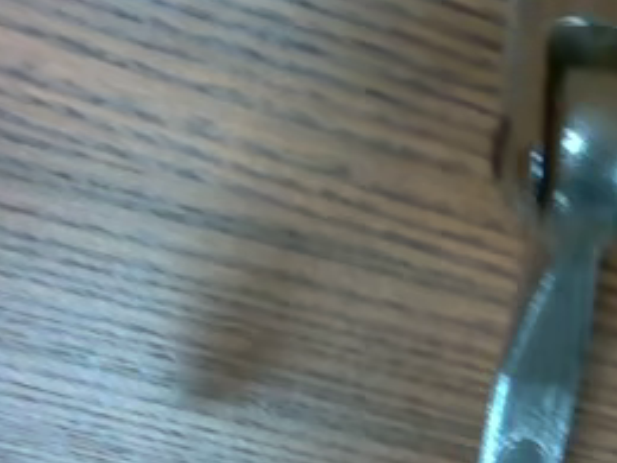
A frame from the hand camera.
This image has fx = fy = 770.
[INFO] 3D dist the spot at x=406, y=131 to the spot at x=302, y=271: 2.5 cm.
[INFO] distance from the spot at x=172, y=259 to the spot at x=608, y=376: 6.6 cm.
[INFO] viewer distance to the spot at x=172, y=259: 11.5 cm.
